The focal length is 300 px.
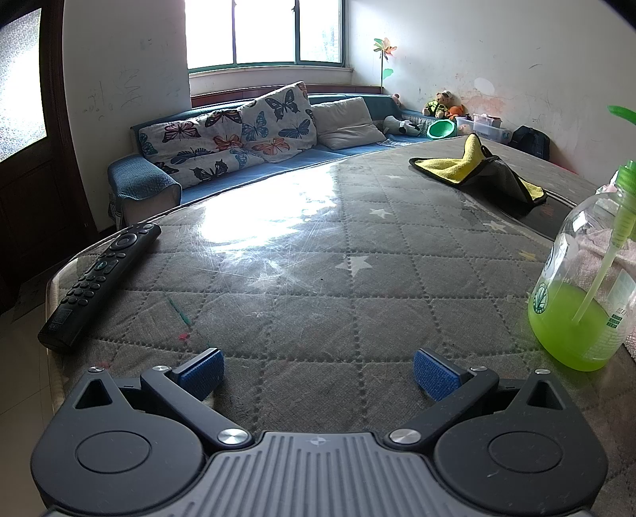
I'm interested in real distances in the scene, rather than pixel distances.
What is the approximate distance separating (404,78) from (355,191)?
2.859 m

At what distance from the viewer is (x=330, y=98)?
6.538 ft

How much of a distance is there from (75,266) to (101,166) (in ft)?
5.023

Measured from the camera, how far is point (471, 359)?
0.153 meters

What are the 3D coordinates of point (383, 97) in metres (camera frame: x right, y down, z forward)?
(0.593, -1.695, 2.329)

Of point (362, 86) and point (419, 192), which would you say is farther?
point (362, 86)

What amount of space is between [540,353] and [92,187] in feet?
6.235

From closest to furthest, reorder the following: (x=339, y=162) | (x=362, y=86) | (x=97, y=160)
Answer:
1. (x=339, y=162)
2. (x=97, y=160)
3. (x=362, y=86)

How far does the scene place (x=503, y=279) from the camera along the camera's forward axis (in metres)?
0.212

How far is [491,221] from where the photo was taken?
29.7 cm

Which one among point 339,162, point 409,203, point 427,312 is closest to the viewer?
point 427,312

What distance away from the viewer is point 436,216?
0.298 metres

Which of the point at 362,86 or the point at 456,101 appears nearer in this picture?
the point at 456,101

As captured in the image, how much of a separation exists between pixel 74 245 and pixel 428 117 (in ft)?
9.469

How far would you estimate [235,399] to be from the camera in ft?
0.450

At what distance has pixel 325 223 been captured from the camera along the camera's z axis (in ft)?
0.927

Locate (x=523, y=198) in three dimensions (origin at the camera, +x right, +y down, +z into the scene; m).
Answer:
(0.306, -0.122, 0.354)

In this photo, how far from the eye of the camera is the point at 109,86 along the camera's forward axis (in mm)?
1045

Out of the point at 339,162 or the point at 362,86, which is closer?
the point at 339,162

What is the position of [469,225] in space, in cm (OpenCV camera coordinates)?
(16.2, -5.9, 28.7)

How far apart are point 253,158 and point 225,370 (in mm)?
1554

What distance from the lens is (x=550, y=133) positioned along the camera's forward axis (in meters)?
1.599

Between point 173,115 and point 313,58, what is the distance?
77.53 inches
